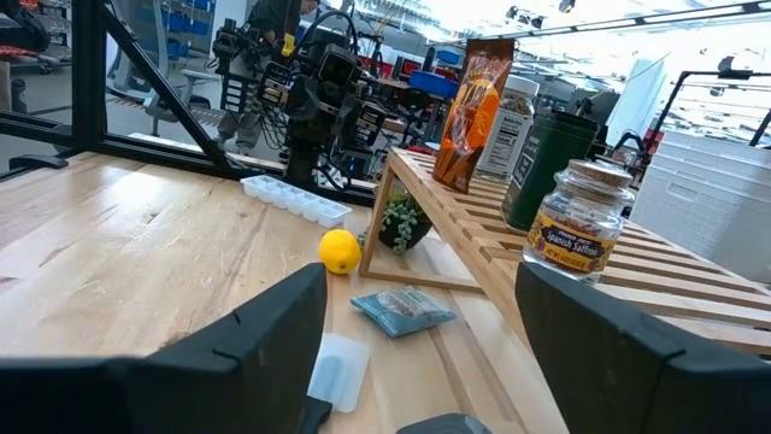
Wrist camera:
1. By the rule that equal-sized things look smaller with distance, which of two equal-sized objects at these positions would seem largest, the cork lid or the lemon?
the cork lid
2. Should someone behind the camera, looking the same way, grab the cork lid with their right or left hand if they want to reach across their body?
left
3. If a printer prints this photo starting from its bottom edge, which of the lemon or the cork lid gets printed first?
the lemon
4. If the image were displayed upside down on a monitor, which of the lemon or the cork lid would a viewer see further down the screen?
the cork lid
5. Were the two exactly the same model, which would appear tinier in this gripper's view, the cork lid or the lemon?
the lemon
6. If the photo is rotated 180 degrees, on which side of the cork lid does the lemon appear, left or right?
right
